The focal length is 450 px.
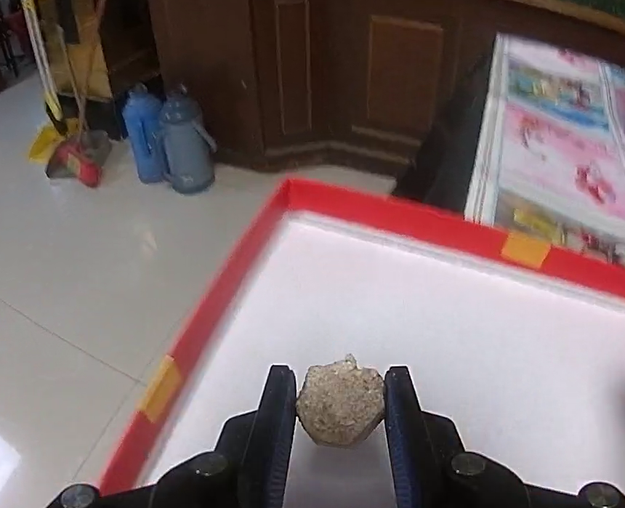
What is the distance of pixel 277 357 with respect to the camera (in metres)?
0.19

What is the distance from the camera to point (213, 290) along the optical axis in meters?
0.19

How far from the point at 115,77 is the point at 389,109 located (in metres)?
1.18

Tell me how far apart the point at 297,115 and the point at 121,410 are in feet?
3.56

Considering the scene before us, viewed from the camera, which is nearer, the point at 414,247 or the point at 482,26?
the point at 414,247

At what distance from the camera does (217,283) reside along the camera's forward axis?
189 millimetres

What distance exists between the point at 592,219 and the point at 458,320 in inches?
6.47

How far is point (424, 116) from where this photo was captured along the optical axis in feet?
4.50

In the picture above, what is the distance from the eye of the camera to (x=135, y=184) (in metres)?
1.63

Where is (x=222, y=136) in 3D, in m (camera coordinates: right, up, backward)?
(-0.332, 0.427, -1.573)

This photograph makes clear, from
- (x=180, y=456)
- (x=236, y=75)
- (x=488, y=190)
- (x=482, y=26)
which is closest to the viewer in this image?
(x=180, y=456)

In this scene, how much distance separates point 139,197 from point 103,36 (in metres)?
0.72

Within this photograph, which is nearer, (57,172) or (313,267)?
(313,267)

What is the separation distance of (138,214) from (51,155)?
619mm

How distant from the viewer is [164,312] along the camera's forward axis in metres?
1.20

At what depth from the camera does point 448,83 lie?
125.6 cm

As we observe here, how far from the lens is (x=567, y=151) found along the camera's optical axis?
344 mm

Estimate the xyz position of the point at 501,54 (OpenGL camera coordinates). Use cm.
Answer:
(23.6, 25.5, -49.2)

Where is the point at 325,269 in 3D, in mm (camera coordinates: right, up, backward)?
(7, -8, -229)

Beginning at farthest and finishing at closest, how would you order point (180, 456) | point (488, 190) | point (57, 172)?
point (57, 172) > point (488, 190) > point (180, 456)

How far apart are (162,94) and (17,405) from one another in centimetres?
116.8

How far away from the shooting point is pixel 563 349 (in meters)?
0.20

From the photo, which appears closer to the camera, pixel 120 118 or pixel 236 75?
pixel 236 75
